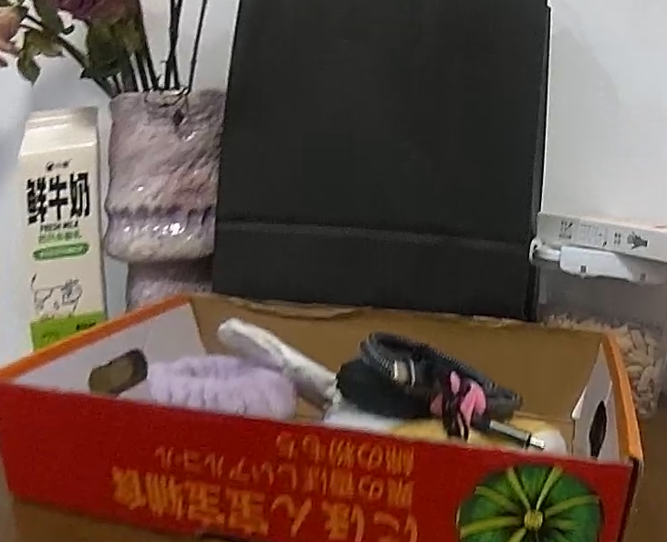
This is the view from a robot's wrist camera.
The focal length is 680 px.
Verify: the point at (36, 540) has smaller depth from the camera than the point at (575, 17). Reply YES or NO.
YES
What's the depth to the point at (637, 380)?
459 millimetres
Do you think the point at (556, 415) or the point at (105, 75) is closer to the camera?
the point at (556, 415)
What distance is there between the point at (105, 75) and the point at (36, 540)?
411 millimetres
